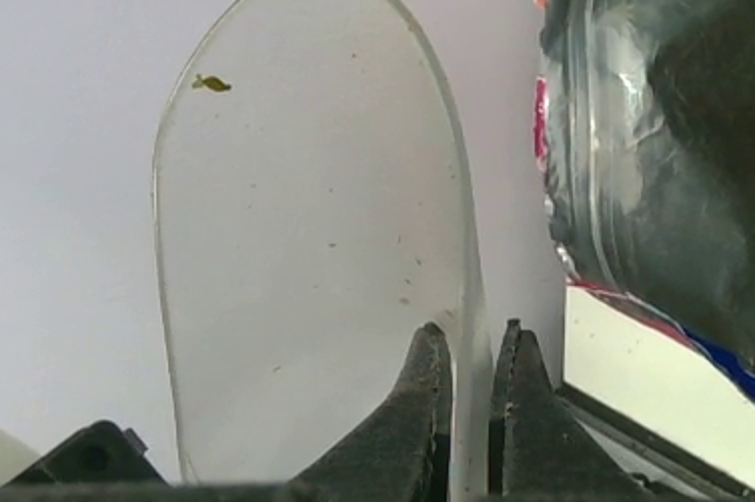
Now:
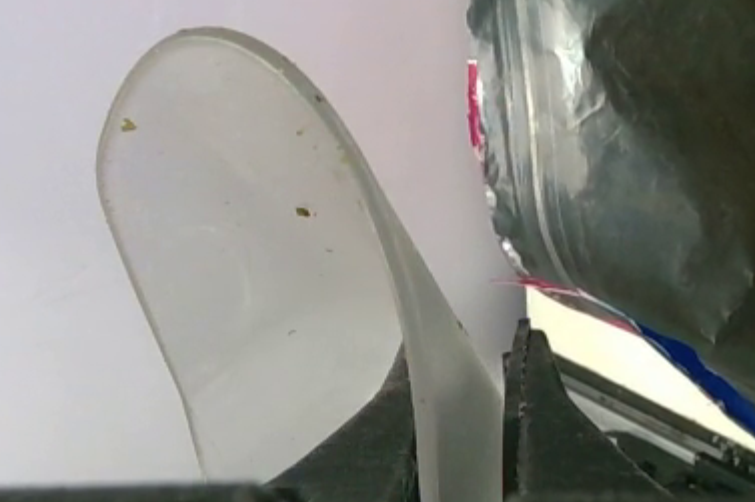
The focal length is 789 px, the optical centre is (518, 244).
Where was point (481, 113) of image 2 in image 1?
[546, 126]
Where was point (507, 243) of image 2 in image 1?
[562, 247]
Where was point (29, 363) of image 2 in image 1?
[83, 356]
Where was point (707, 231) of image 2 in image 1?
[752, 257]
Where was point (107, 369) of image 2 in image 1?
[155, 369]
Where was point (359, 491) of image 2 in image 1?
on the gripper
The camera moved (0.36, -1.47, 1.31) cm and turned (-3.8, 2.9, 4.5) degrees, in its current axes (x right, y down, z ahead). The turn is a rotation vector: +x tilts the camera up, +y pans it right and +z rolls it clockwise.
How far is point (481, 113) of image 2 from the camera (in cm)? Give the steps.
Same point in image 1: (546, 126)
Lens distortion: small
With the camera's turn undone = (546, 126) rotated by (3.8, -2.9, -4.5) degrees = (495, 72)
Shift in y = 72 - 113 = -41 px
Pixels from centre = 72 - 244 = -172 px
Depth = (focal length * move down - pixels from centre * move ahead) / shift = (789 * (-1.47) - (-172) * 1.31) / (-41) = (-1159.83 - (-225.32)) / (-41) = -934.51 / (-41) = 22.8 cm
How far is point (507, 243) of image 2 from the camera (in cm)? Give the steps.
Same point in image 1: (562, 247)
Lens distortion: small
With the camera's turn undone = (562, 247) rotated by (3.8, -2.9, -4.5) degrees = (520, 193)
Shift in y = 193 - 243 = -50 px
Pixels from centre = 193 - 244 = -51 px
Depth = (focal length * move down - pixels from centre * move ahead) / shift = (789 * (-1.47) - (-51) * 1.31) / (-50) = (-1159.83 - (-66.81)) / (-50) = -1093.02 / (-50) = 21.9 cm
